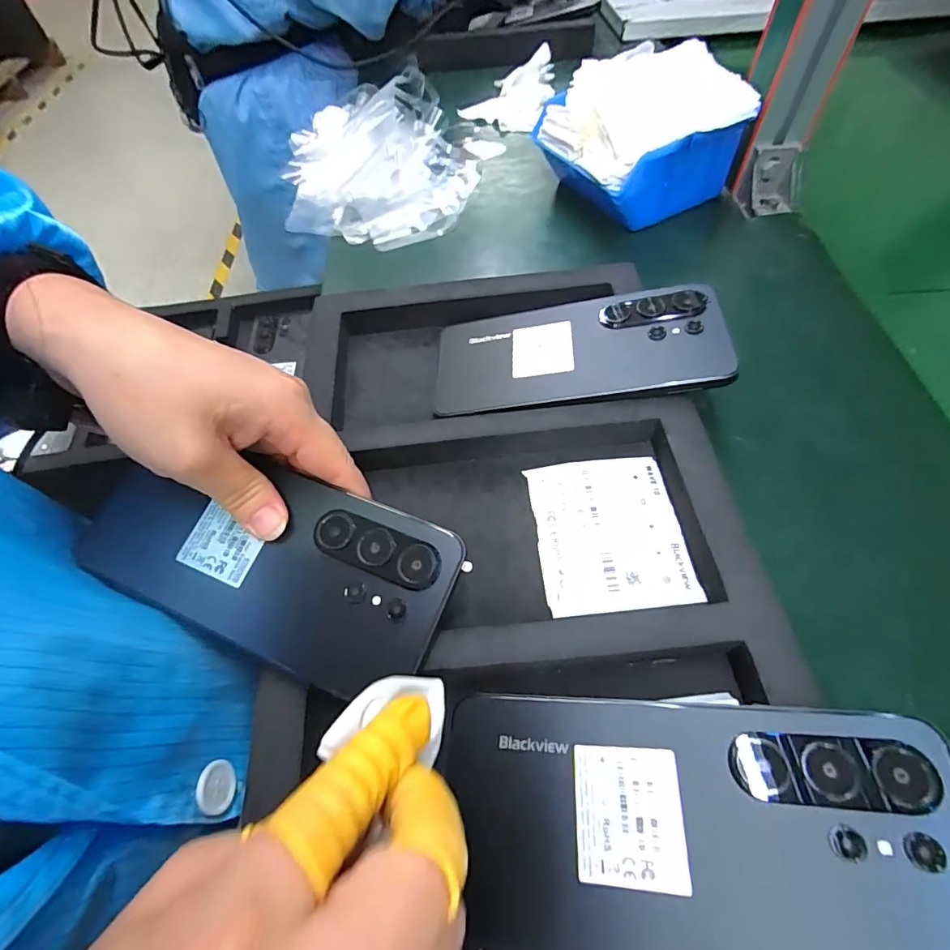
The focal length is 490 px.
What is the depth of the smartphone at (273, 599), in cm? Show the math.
Edges: (102, 504), (434, 637)
Physical size across the line of sight ≈ 15.6 cm
Size in the image = √((434 - 102)² + (637 - 504)²) = 358 px
Depth = focal length · physical size / size in the image = 490 · 15.6 / 358 = 21.4 cm
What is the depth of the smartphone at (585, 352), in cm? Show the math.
Edges: (436, 369), (729, 333)
Physical size across the line of sight ≈ 17.5 cm
Size in the image = √((729 - 436)² + (369 - 333)²) = 295 px
Depth = focal length · physical size / size in the image = 490 · 17.5 / 295 = 29.1 cm
